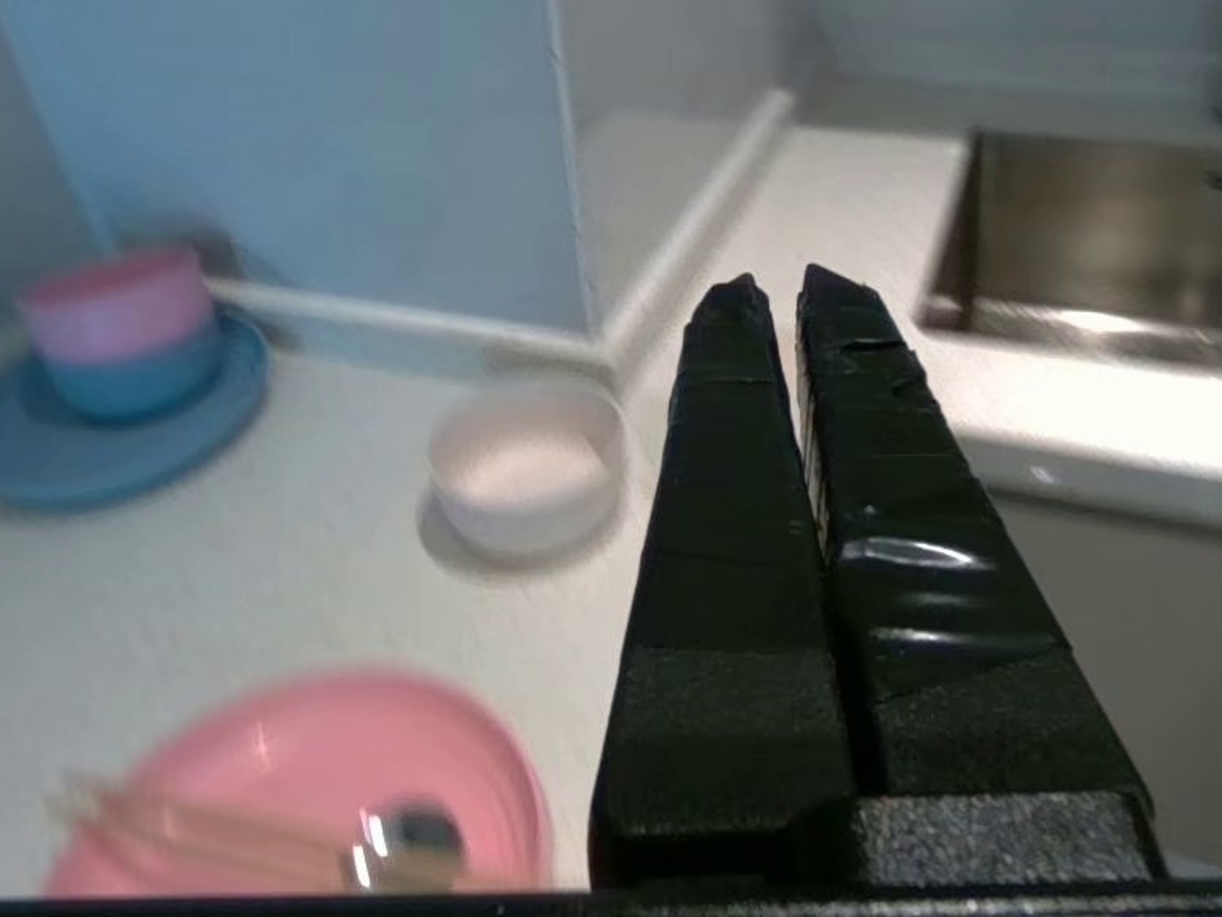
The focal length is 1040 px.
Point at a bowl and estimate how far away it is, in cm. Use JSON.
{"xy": [528, 447], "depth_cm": 64.3}
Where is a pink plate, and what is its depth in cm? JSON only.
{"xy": [343, 743], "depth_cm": 46.5}
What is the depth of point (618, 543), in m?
0.58
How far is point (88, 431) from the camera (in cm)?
68.0
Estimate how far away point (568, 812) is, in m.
0.45
